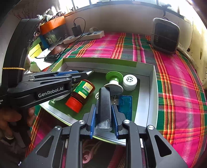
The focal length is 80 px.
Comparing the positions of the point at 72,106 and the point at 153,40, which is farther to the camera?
the point at 153,40

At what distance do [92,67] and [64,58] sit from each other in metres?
0.10

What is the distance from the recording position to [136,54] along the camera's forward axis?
0.736ft

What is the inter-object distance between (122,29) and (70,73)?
0.43 metres

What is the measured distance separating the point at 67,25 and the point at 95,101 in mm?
681

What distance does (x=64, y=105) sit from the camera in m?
0.15

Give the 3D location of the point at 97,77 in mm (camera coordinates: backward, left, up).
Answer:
(-184, 13, 23)

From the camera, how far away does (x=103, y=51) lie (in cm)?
25.4

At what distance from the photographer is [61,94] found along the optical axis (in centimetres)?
8.3

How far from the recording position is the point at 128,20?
32.6 cm

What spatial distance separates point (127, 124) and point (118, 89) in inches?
2.61

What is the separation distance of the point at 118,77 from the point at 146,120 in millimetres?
90

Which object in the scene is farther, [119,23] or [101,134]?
[119,23]

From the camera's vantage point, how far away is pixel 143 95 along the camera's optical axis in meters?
0.14

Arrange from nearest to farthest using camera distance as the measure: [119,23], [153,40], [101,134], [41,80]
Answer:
[41,80] → [101,134] → [153,40] → [119,23]

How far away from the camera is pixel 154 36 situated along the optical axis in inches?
7.86

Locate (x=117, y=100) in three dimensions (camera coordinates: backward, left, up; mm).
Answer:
(-136, -25, -23)

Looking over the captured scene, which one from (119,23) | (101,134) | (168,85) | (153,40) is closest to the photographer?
(101,134)

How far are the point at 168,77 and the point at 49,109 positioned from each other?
305 mm

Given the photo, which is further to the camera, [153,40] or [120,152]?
[153,40]

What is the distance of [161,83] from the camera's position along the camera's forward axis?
0.15 metres

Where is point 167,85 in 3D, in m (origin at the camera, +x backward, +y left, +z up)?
(-0.141, -0.151, 0.003)

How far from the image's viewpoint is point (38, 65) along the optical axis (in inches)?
9.01
